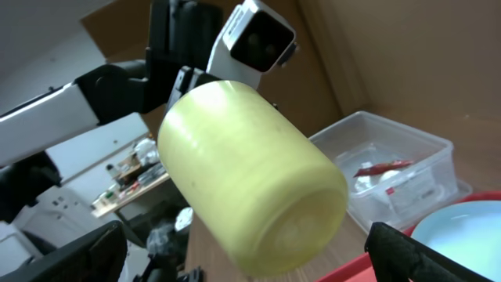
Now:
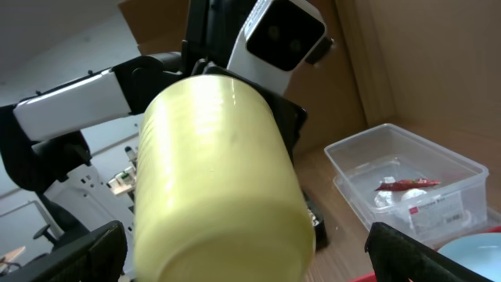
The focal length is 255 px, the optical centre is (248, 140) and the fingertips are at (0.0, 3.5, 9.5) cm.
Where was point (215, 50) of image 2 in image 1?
[178, 56]
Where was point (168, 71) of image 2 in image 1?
[134, 78]
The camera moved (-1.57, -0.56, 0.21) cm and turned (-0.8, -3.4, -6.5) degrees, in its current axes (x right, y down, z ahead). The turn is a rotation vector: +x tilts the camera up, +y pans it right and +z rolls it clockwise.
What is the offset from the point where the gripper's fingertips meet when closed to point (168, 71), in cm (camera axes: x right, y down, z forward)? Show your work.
Match in image 1: (134, 78)
Lens distortion: small
Without the rotation = (134, 78) rotated by (0.8, 3.4, 6.5) degrees = (159, 64)
Parallax in x = 159 - 168 = -9 px, too small to triangulate
Estimated depth ~ 26.2 cm
Right of the camera = (x - centre x) * depth / focal length = (168 - 248) * 26.2 / 255 = -8.2 cm
Down from the camera = (y - centre y) * depth / focal length = (71 - 140) * 26.2 / 255 = -7.1 cm
Offset = (right, down, depth) - fingertips = (-8.2, -7.1, 26.2) - (0.0, 3.5, 9.5) = (-8.2, -10.6, 16.7) cm
Between the fingers? no
